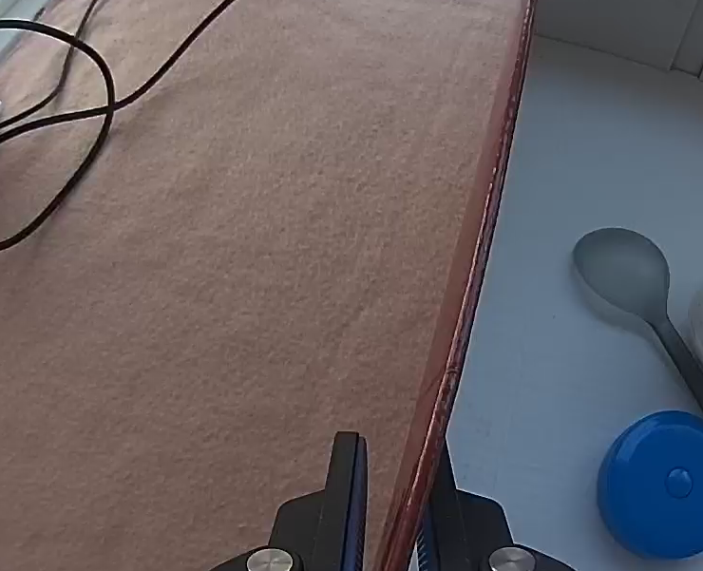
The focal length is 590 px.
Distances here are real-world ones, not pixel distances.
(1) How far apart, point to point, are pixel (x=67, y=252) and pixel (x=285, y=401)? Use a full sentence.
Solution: In the real scene, pixel (x=67, y=252) and pixel (x=285, y=401) are separated by 12.0 centimeters, point to point.
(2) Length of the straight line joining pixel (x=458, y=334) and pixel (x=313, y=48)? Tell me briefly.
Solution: Pixel (x=458, y=334) and pixel (x=313, y=48) sit about 23.0 centimeters from each other.
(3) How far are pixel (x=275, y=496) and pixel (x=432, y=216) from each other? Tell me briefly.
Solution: The distance separating pixel (x=275, y=496) and pixel (x=432, y=216) is roughly 12.1 centimeters.
